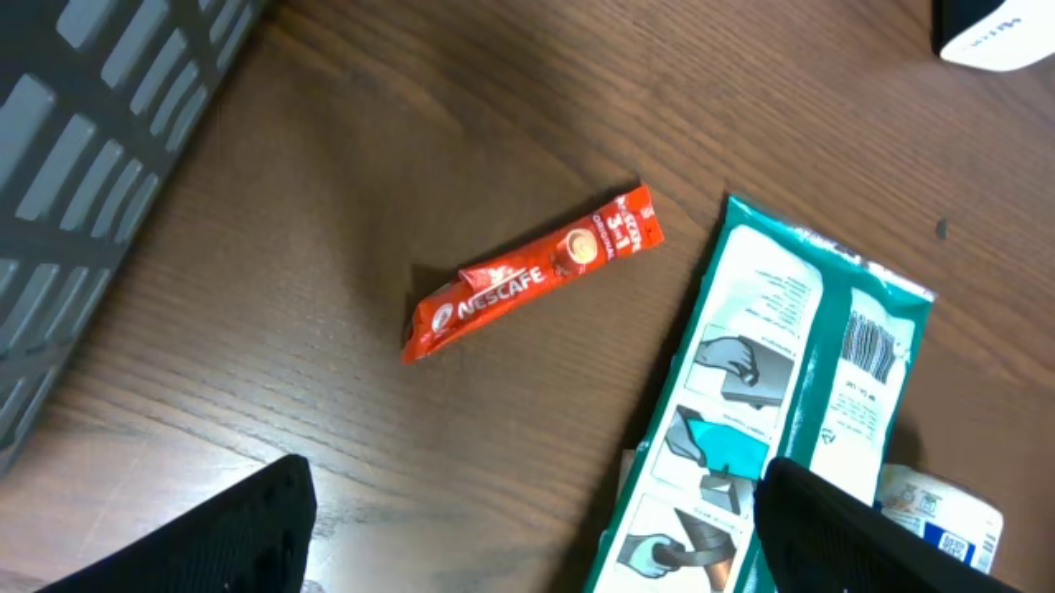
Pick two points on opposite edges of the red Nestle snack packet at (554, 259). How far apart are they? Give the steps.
Actual size ≈ 14.3 cm
Edge pixels: (411, 328), (653, 212)
Apparent size = sqrt((653 - 411)^2 + (328 - 212)^2) = 268 px
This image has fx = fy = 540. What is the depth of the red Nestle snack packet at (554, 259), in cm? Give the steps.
Depth = focal length * actual size / apparent size = 540 * 14.3 / 268 = 28.8 cm
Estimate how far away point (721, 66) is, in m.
0.325
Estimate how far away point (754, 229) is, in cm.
30.8
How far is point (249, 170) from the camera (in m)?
0.244
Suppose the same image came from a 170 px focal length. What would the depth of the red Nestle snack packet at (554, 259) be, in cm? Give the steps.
Depth = focal length * actual size / apparent size = 170 * 14.3 / 268 = 9.1 cm
